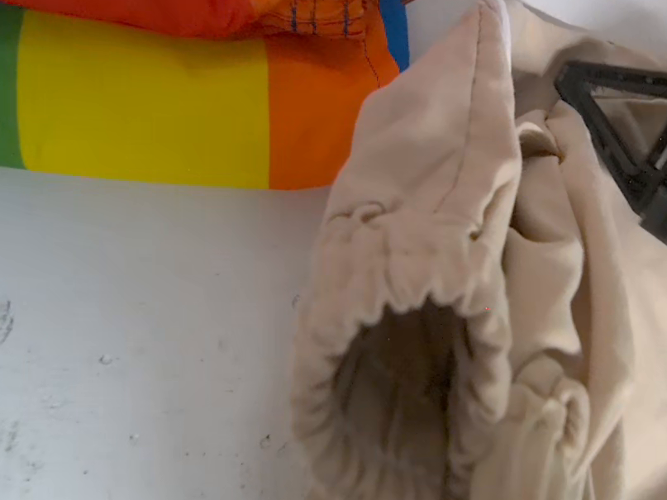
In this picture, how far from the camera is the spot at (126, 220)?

Close to 0.227m.

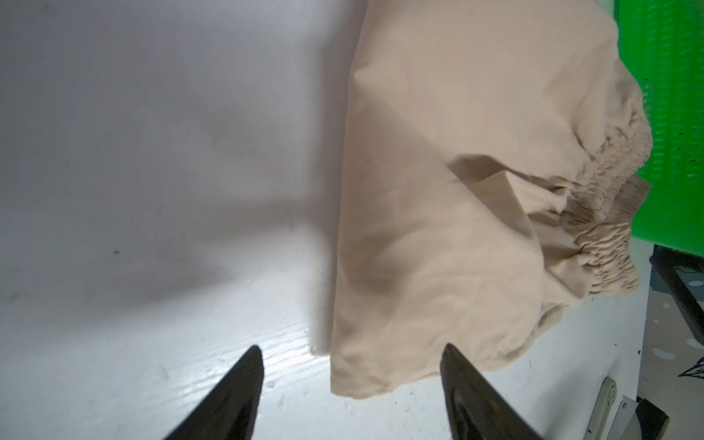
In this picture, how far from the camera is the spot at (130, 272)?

Close to 0.104m.

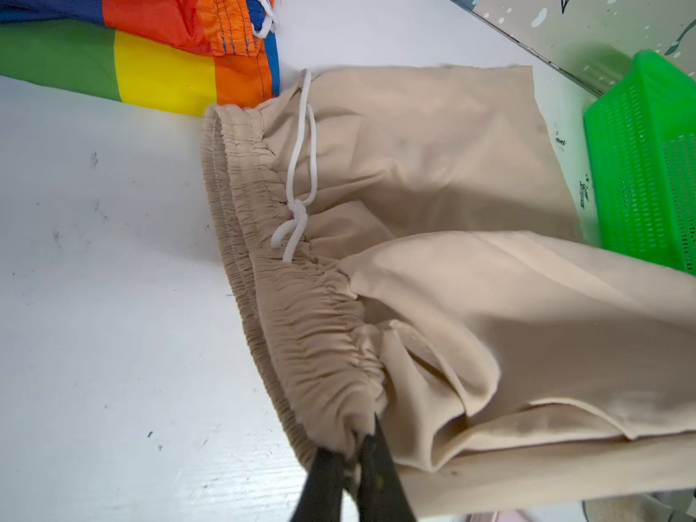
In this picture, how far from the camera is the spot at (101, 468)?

Close to 0.200m.

